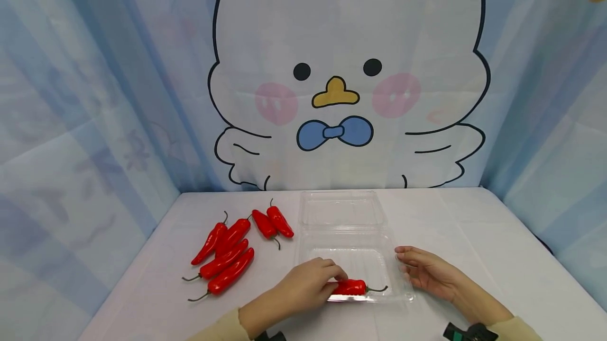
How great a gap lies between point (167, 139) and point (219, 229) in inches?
14.19

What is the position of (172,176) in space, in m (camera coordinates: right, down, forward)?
(-0.414, 0.014, 0.737)

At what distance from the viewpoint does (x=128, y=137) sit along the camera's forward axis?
0.540 metres

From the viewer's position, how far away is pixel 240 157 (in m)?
0.745

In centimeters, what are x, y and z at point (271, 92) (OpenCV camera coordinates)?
(-7.3, -21.5, 56.3)

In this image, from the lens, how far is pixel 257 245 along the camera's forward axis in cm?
59.3

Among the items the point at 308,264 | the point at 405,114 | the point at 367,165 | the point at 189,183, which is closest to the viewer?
the point at 308,264

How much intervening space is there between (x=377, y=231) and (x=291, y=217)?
0.768ft

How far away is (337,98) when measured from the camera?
593 mm

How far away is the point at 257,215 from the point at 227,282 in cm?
20.1

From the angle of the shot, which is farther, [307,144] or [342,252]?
[307,144]

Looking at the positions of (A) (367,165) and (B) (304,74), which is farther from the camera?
(A) (367,165)

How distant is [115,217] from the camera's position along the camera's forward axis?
1.666 feet

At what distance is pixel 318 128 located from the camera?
0.641 metres

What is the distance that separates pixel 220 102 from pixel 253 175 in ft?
0.898

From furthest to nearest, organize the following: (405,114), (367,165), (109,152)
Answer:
1. (367,165)
2. (405,114)
3. (109,152)

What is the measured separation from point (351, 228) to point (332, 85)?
410 mm

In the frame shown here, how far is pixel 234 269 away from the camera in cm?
50.9

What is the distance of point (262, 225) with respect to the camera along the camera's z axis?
0.609 meters

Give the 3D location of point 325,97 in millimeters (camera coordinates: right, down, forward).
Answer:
(61, -212, 586)

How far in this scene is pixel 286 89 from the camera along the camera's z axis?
0.553 m

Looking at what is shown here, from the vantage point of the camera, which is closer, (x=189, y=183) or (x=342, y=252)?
(x=342, y=252)

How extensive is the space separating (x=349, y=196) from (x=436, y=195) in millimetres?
263
